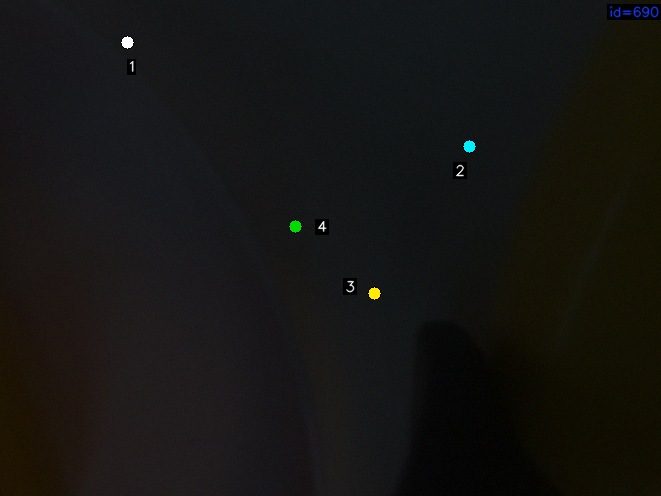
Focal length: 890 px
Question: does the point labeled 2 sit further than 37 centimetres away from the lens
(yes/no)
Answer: no

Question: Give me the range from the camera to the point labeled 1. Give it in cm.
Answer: 17.0 centimetres

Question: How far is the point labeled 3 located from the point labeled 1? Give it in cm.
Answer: 6.7 centimetres

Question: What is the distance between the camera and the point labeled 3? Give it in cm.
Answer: 16.2 centimetres

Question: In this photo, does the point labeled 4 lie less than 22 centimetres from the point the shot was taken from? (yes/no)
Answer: yes

